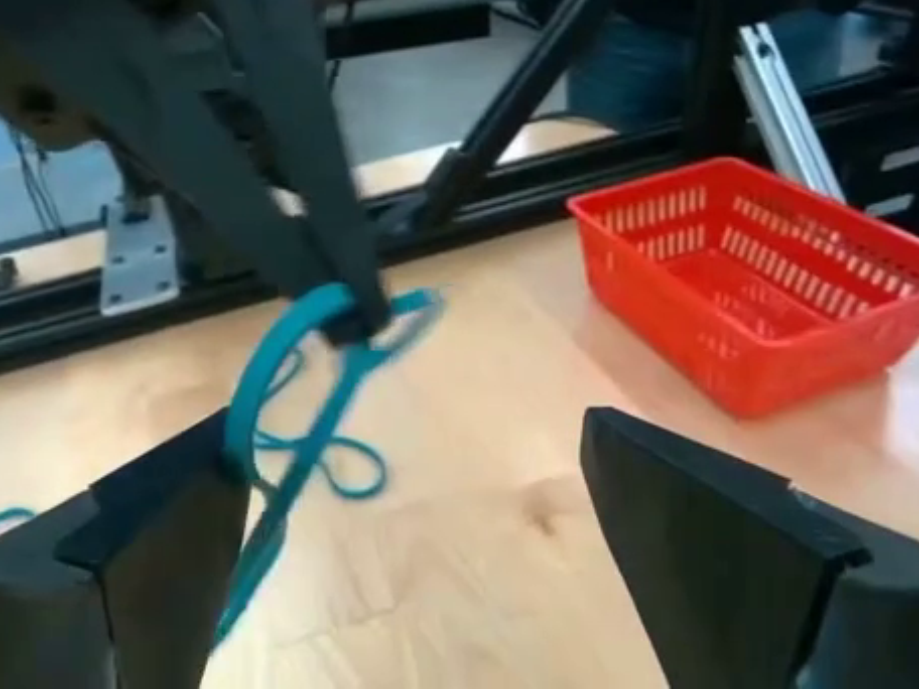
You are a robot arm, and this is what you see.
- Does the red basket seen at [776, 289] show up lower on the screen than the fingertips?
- No.
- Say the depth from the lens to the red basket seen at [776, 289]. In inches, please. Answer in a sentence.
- From the viewpoint of this photo, the red basket is 14.3 in away.
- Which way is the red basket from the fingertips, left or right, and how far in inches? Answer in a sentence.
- Lining my fingers up with the red basket takes a sideways move of 8.7 in to the right.
